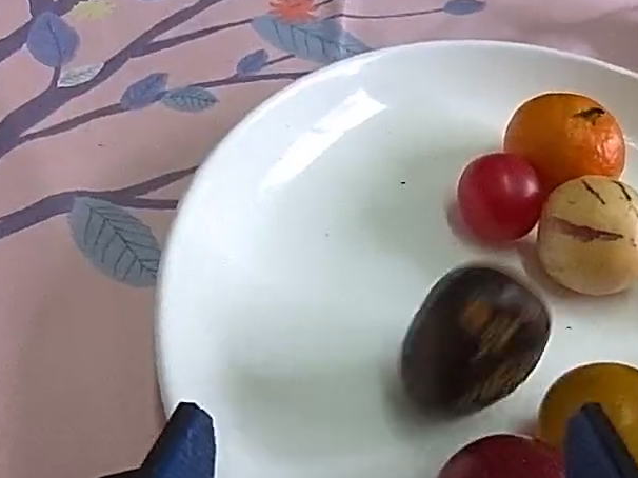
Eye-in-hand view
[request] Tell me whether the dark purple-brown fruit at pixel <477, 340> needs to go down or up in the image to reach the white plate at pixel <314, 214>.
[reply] up
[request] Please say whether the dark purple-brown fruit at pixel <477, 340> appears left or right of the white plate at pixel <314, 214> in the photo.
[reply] right
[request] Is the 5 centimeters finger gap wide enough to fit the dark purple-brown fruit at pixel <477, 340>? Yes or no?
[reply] Yes
